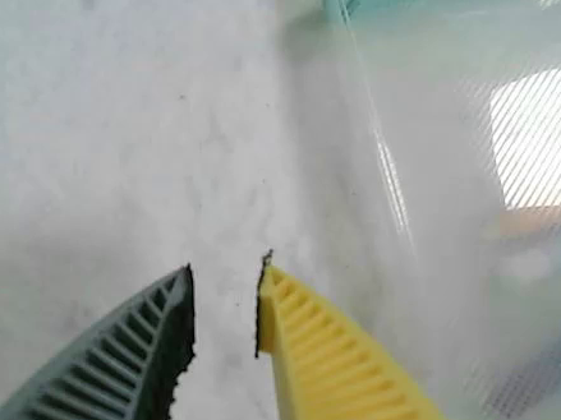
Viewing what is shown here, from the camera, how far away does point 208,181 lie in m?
0.199

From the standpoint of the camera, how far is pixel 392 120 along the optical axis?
0.206 metres

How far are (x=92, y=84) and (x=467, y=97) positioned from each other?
0.443ft

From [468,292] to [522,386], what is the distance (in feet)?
0.102

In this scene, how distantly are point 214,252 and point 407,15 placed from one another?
0.370 ft

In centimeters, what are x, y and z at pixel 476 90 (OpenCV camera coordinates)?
(6.9, -4.2, 20.9)

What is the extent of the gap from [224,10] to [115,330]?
148mm

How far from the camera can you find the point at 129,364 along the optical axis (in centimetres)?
10.1

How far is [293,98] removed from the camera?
208 mm

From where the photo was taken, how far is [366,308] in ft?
0.620

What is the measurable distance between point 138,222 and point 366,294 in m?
0.080

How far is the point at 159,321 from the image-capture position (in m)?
0.112

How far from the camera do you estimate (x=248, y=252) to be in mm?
193

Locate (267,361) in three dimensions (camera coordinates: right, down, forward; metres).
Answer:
(-0.004, 0.048, 0.185)

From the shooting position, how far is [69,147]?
202mm

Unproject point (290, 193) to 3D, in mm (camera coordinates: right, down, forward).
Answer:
(3, -6, 199)

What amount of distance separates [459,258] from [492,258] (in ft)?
0.035

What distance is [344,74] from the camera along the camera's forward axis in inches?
8.30
